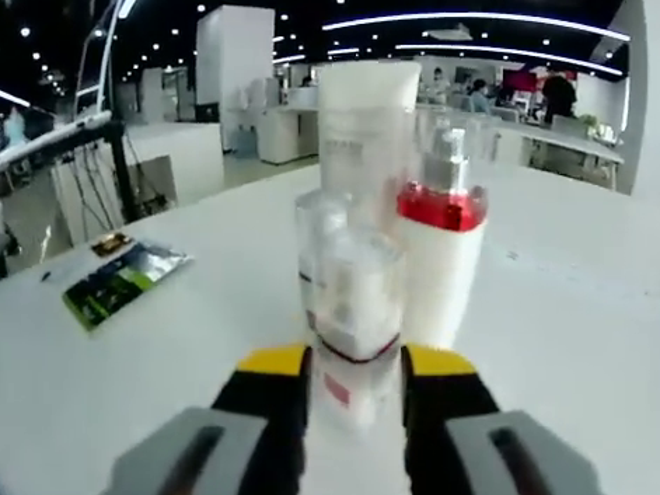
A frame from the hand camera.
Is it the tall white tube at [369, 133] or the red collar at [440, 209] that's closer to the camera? red collar
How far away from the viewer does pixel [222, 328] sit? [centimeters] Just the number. 22.3
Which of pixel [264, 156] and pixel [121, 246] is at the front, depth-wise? pixel [121, 246]
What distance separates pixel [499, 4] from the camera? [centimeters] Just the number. 275.8
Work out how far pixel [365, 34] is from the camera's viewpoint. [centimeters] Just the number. 478.9
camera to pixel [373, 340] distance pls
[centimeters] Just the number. 10.5
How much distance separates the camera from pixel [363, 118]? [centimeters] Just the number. 13.2
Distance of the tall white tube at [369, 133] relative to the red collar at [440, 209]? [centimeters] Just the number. 5.2
